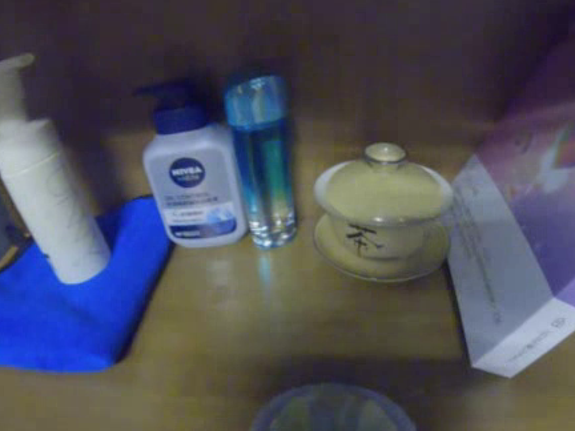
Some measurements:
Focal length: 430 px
Depth of the point at (419, 133) from the viewer? Don't use digits. -> Two hundred seventy-seven millimetres.
Depth of the dark blue pump at (177, 109) from the viewer? Don't use digits. -> Two hundred forty-seven millimetres.
Depth of the point at (93, 389) from the viewer? Don't use digits. -> Two hundred three millimetres.
